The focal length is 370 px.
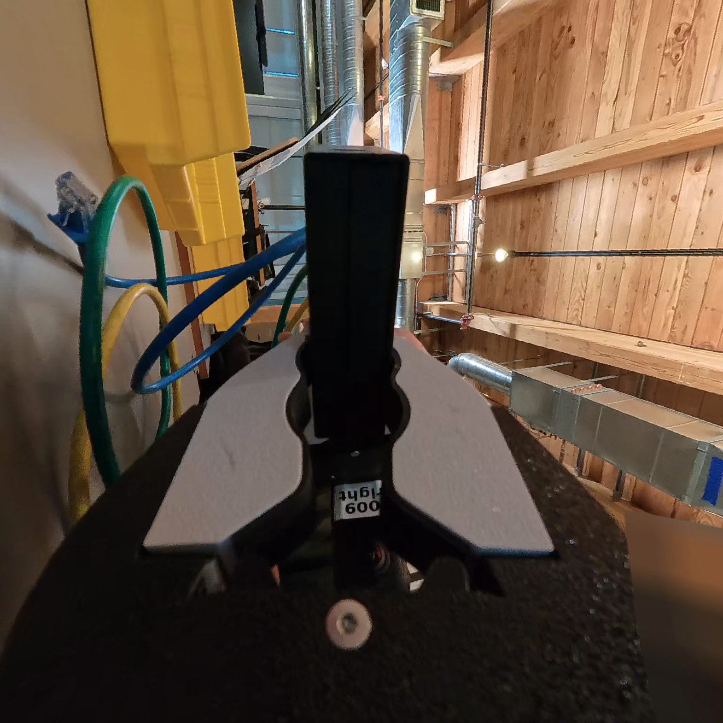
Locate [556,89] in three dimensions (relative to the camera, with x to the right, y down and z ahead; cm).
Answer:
(151.3, -213.7, 303.0)

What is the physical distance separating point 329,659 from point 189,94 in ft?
1.19

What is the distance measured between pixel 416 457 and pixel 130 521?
0.06 meters

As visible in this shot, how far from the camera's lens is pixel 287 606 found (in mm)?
50

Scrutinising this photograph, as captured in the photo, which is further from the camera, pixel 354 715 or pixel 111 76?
pixel 111 76

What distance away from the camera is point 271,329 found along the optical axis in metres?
2.62

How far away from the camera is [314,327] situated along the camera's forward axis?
0.345 ft

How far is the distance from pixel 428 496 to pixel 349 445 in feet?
0.18

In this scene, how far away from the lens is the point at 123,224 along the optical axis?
0.949ft

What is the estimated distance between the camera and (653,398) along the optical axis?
8.455 ft

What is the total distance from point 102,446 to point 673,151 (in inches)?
120.63

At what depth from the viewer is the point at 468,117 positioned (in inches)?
158.55

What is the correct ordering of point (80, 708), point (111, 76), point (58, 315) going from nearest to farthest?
point (80, 708), point (58, 315), point (111, 76)

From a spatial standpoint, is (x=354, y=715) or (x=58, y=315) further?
(x=58, y=315)

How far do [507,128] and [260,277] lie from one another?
3.62 metres

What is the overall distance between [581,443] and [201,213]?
2.36 metres

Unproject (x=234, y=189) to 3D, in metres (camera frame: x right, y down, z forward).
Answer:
(-0.169, -0.224, 0.486)

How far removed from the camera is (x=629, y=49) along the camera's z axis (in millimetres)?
2505

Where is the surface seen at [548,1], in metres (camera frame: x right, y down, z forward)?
(1.388, -2.699, 2.905)

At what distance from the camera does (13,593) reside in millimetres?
100

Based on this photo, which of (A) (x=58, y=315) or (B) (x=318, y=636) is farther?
(A) (x=58, y=315)

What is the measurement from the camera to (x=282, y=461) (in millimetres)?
76

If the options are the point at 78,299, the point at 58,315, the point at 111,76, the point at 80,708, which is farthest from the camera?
the point at 111,76
